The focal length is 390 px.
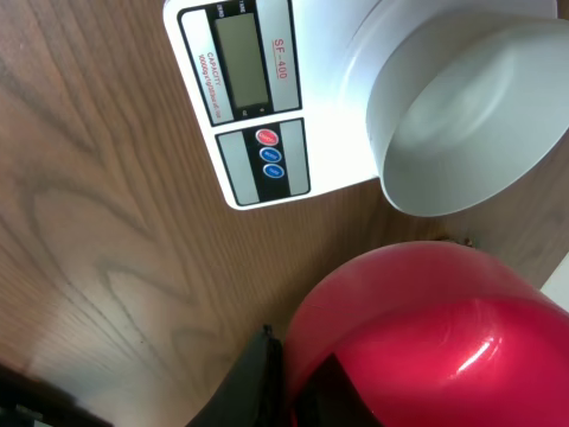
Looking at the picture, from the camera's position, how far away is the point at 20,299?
0.312 metres

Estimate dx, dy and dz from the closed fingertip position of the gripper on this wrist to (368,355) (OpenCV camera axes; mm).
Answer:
(22, 4, 6)

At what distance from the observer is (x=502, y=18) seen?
16.9cm

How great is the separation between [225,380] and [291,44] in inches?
7.04

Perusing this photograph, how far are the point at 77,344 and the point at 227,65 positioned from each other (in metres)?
0.325

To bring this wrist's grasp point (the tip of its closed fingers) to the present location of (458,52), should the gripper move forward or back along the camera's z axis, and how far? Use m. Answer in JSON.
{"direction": "forward", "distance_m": 0.068}

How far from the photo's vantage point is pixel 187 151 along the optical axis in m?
0.255

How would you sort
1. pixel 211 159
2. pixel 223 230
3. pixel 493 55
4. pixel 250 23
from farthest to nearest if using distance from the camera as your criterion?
pixel 223 230 > pixel 211 159 > pixel 493 55 > pixel 250 23

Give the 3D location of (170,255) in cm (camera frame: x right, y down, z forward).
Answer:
(-9.6, 3.6, 32.5)

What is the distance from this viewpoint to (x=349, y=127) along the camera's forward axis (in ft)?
0.812

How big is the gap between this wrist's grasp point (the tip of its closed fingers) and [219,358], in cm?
43.7

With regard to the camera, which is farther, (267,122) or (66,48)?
(267,122)

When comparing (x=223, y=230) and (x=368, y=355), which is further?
(x=223, y=230)

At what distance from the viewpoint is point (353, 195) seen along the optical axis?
1.103ft

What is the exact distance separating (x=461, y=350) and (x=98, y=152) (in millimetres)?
224

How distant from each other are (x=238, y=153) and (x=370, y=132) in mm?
86

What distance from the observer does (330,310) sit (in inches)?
3.13

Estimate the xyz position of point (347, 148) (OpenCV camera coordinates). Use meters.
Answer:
(0.043, -0.044, 0.263)

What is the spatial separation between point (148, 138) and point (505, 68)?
219 mm

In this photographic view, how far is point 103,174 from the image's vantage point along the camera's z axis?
250 millimetres

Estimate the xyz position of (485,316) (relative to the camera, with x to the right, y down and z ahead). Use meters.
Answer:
(0.050, 0.026, 0.095)

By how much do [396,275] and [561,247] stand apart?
2.023ft

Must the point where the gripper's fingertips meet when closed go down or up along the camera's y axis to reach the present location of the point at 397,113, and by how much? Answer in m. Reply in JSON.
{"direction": "up", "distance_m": 0.081}

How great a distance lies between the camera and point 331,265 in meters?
0.407

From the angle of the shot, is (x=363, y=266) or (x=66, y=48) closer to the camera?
(x=363, y=266)

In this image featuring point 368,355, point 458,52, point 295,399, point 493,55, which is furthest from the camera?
point 493,55

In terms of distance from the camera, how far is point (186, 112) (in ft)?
0.770
